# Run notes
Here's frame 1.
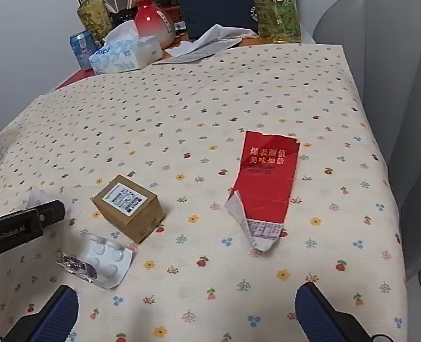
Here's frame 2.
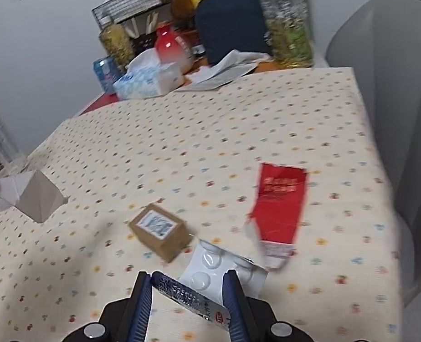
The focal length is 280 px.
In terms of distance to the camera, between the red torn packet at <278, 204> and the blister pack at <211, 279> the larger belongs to the red torn packet.
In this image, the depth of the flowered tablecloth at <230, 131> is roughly 0.38 m.
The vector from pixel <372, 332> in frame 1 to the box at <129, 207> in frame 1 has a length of 0.18 m.
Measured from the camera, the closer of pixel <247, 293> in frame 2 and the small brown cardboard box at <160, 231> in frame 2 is pixel <247, 293> in frame 2.
